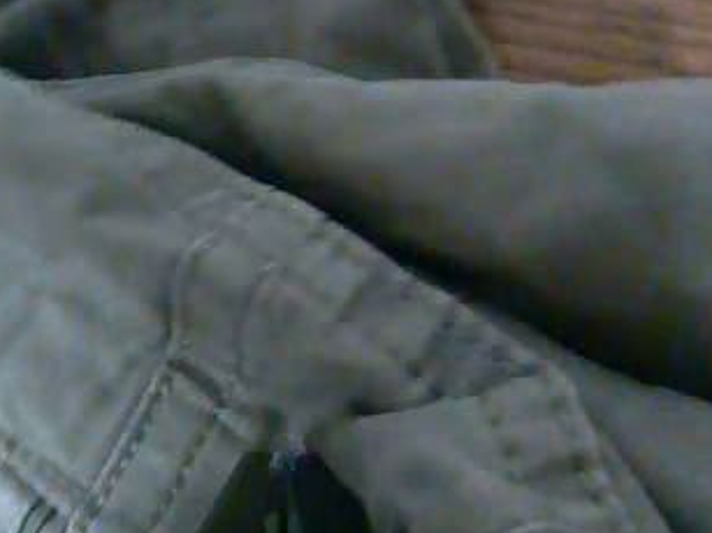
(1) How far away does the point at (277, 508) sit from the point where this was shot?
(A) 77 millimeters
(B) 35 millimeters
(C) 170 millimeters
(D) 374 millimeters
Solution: (A)
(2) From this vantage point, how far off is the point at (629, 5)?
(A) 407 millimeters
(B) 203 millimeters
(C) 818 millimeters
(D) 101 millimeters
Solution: (D)
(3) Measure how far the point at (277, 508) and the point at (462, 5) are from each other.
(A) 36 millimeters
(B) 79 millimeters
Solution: (B)
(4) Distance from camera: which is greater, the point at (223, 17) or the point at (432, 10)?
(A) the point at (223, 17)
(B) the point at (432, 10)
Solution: (A)
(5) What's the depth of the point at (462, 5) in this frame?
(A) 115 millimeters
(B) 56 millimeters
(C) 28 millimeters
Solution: (A)
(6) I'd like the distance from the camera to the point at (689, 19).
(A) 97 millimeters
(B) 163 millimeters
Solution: (A)
